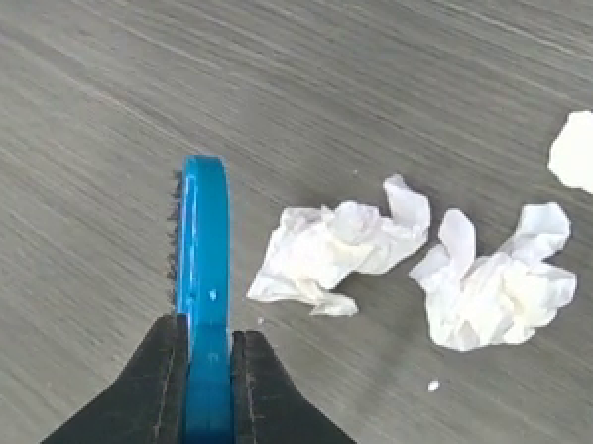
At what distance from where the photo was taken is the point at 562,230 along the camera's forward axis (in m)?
0.296

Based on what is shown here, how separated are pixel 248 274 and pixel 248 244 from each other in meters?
0.014

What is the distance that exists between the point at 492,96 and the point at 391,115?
42 mm

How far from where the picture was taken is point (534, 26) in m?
0.323

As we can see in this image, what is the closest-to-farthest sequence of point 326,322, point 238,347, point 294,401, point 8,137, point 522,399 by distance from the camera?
point 294,401 < point 238,347 < point 522,399 < point 326,322 < point 8,137

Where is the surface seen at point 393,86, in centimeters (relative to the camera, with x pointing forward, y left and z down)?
(34.0, -4.1, -5.8)

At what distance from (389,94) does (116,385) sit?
0.255 meters

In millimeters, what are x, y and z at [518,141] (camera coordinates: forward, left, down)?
(320, -88, -32)

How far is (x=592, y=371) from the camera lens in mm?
302

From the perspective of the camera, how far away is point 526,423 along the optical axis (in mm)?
307

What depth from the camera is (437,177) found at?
12.96 inches

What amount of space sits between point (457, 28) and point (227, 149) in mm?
113

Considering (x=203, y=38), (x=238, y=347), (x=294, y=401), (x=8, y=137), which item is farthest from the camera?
(x=8, y=137)

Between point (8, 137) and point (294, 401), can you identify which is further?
point (8, 137)

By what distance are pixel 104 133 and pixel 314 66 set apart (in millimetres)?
113

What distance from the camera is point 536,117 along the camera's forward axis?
31.9 centimetres

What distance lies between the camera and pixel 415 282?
0.328 metres

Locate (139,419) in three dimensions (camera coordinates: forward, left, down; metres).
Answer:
(0.093, 0.019, 0.024)

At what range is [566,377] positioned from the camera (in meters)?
0.304

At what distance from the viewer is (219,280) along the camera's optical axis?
0.435ft

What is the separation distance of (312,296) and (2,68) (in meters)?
0.221

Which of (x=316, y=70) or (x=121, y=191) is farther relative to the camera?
(x=121, y=191)

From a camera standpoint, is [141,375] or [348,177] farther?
[348,177]
